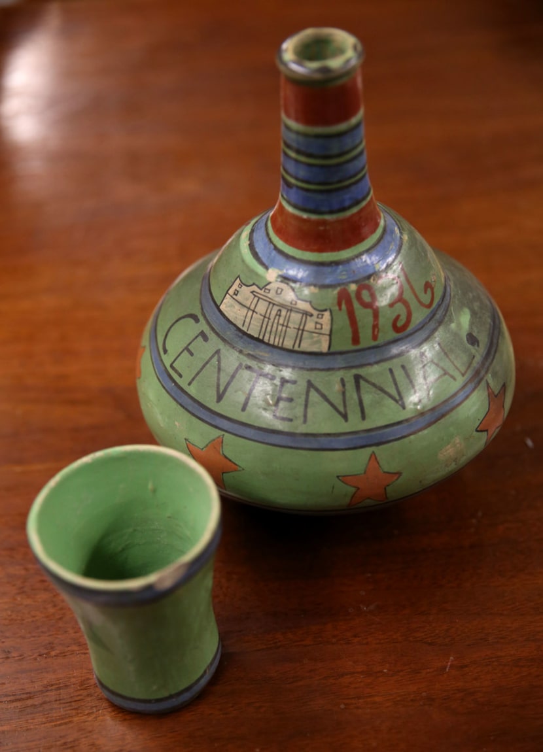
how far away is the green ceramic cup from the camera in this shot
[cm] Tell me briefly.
64.3cm from the camera.
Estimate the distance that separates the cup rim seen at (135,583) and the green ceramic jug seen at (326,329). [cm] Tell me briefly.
14.0cm or so.
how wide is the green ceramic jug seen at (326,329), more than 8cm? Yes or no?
yes
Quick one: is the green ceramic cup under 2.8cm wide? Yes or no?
no
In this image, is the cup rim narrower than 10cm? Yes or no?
yes
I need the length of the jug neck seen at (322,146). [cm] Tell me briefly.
Around 9.1cm long.
